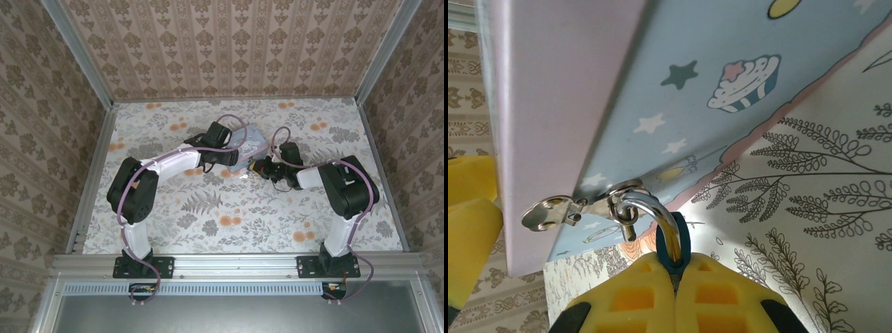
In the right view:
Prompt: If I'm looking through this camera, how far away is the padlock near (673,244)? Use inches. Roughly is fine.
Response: 3

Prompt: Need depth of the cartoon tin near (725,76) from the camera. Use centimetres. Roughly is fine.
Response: 5

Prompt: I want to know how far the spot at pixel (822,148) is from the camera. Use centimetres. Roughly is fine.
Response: 7

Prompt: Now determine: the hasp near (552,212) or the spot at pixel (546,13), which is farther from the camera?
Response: hasp near (552,212)

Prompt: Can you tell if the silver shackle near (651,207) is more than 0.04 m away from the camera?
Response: yes

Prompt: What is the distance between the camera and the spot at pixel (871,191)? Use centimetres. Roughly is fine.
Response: 7

